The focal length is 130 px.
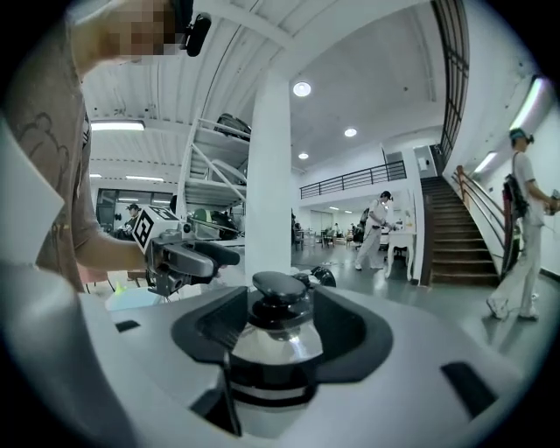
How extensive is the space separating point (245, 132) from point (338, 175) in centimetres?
661.5

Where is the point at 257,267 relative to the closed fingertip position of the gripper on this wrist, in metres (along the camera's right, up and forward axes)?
(-0.129, -0.234, 0.670)

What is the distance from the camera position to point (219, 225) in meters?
0.93

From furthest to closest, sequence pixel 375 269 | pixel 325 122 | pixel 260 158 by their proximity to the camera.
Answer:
pixel 325 122, pixel 375 269, pixel 260 158

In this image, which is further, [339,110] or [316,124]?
[316,124]

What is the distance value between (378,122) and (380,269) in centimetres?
591.1

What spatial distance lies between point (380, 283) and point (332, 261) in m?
1.60

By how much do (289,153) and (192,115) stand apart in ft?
6.62

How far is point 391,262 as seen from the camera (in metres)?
1.75

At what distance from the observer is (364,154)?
17.873 feet

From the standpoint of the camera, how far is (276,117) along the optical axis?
2.896 feet

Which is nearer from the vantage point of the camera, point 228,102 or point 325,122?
point 228,102

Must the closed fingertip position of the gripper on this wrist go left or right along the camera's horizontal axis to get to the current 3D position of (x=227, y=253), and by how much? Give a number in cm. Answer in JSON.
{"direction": "left", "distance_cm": 9.1}

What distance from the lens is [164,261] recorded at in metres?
0.16

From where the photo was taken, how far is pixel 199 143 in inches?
37.80

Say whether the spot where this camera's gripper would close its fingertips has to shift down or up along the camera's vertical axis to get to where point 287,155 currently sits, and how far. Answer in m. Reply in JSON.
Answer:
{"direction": "up", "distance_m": 0.537}

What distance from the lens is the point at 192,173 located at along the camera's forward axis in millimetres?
1551

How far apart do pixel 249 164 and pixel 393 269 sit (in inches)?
121.30

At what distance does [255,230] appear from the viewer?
0.81 m

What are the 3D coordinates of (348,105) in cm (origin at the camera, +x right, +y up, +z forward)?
(259.4, 434.9, 367.8)

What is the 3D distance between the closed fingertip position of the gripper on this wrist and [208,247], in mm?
183

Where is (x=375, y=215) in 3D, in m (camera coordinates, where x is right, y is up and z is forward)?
(1.920, 0.098, 2.298)

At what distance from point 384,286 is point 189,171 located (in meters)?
3.15

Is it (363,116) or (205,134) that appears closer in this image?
(205,134)

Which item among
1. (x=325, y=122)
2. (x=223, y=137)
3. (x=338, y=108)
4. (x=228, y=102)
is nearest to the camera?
(x=223, y=137)

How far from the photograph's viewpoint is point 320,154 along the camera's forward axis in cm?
683.2

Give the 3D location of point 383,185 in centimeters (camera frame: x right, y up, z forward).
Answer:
(451.6, 154.8, 476.5)
